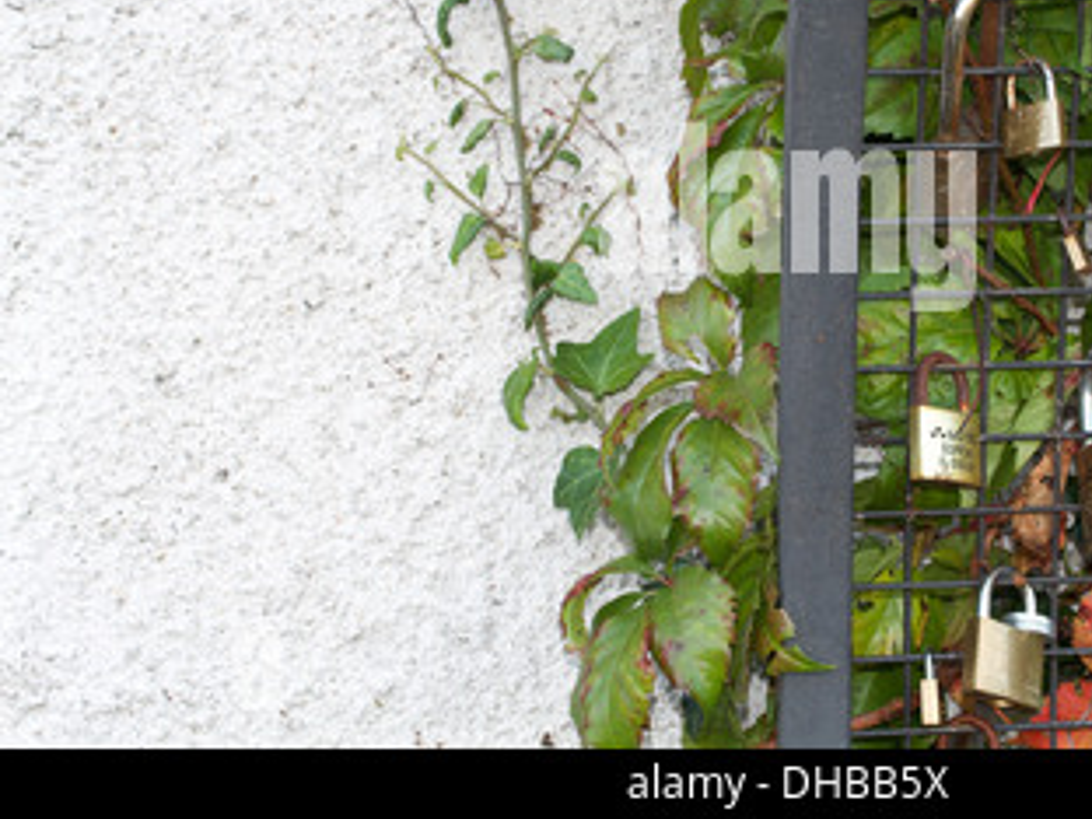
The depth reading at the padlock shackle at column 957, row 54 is 0.88 m.
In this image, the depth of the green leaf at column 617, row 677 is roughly 0.96 m.
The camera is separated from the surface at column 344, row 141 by 1.02 m.
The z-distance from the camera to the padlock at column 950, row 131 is 0.89 m.
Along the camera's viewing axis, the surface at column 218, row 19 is 1.00 m out.
